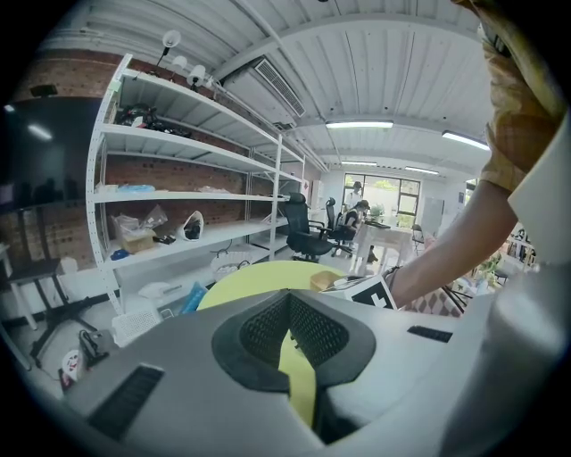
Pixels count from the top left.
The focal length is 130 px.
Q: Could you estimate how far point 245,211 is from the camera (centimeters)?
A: approx. 233 centimeters
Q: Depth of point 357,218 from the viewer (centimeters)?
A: approx. 237 centimeters
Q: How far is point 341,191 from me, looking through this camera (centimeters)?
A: approx. 566 centimeters
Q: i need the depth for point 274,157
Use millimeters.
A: approx. 2731 millimeters
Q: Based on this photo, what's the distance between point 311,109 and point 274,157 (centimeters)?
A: approx. 128 centimeters
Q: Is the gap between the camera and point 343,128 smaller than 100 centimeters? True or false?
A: false
